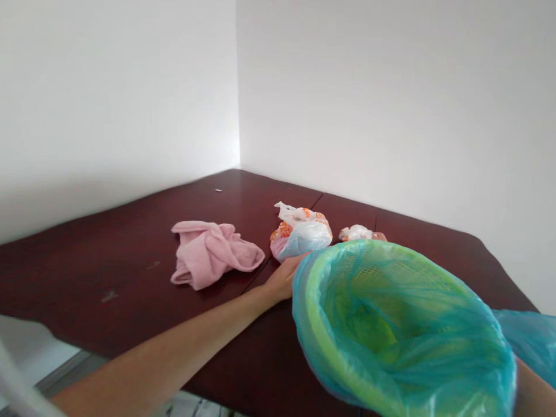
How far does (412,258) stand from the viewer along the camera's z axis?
0.290 metres

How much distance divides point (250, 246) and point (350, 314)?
1.034ft

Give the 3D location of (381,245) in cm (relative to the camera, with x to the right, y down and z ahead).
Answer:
(19.3, 9.4, 30.7)

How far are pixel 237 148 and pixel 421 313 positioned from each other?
109.5 cm

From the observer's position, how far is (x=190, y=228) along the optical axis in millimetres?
544

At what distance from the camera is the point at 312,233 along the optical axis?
470mm

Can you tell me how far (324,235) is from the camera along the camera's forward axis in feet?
1.588

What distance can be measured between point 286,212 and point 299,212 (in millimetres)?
44

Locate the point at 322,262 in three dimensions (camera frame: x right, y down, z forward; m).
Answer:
(0.065, 0.107, 0.262)

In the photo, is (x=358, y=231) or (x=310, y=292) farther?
(x=358, y=231)

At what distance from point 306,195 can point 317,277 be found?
2.116ft

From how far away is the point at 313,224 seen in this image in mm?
489

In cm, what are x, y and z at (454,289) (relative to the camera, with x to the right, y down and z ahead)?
(28.1, 17.6, 23.5)

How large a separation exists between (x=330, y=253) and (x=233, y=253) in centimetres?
24.3

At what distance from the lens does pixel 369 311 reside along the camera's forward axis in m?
0.367

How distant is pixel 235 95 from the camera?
2.703 feet

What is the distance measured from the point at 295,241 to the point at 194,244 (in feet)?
0.742

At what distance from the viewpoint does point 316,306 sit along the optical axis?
0.686 feet

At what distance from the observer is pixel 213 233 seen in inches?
18.89
